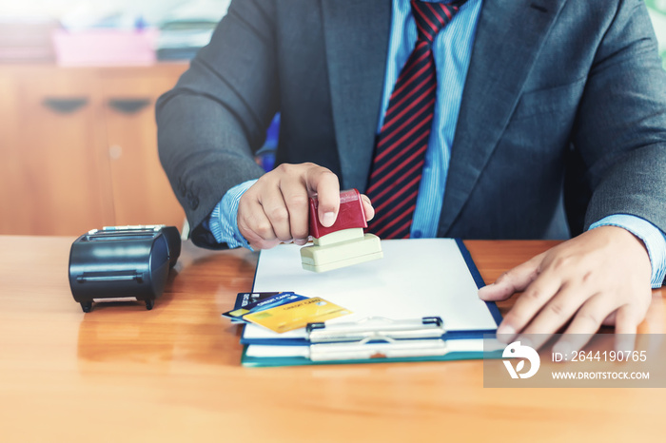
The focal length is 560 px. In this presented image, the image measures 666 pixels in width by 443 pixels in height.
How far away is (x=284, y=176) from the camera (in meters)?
0.65

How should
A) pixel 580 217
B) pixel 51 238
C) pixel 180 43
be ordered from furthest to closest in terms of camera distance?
pixel 180 43 → pixel 580 217 → pixel 51 238

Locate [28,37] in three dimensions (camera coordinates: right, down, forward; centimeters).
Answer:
(-123, -74, 225)

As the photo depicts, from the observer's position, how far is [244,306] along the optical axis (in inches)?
22.0

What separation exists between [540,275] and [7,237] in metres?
0.81

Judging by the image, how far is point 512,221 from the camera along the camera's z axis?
41.5 inches

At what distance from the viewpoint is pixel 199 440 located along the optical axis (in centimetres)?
38

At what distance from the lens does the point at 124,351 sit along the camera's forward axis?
513mm

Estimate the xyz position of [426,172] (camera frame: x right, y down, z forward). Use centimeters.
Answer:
(17, -9, 103)

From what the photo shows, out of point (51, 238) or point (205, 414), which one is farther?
point (51, 238)

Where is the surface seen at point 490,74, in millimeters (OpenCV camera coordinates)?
(268, -250, 951)

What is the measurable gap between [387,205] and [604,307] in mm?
537

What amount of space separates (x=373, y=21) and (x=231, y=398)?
772 mm

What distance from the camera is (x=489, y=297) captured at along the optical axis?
568 millimetres

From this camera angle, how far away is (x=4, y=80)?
221 centimetres

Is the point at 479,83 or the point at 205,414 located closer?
the point at 205,414

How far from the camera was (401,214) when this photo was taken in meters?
1.02

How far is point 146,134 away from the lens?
2.26m

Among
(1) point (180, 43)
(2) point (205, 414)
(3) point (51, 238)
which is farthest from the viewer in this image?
(1) point (180, 43)

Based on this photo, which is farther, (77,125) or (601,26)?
(77,125)

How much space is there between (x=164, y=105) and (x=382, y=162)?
17.1 inches

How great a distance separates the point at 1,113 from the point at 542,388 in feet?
7.91

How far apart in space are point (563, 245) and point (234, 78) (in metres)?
0.70
